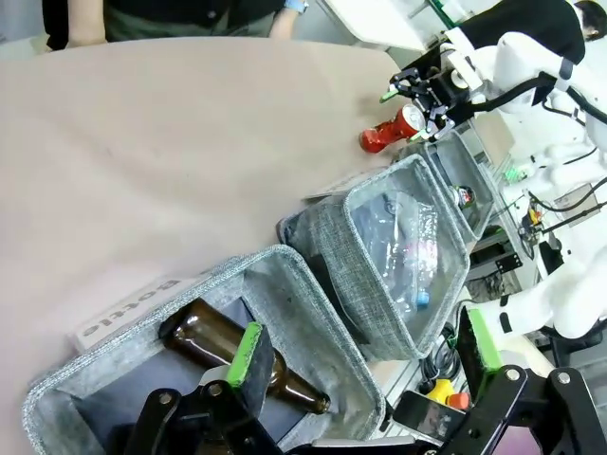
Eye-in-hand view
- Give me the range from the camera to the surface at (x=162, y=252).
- Approx. 33 centimeters.
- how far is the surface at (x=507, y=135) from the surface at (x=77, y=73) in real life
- Approx. 268 centimeters.
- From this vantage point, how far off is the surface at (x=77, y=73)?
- Approx. 32 centimeters.
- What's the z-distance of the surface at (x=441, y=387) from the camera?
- Approx. 67 centimeters.
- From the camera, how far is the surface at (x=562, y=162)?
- Approx. 149 centimeters.
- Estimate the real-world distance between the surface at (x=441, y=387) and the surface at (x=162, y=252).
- Approx. 65 centimeters.
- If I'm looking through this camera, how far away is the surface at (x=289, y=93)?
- Approx. 56 centimeters.
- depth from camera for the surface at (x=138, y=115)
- Approx. 36 centimeters.
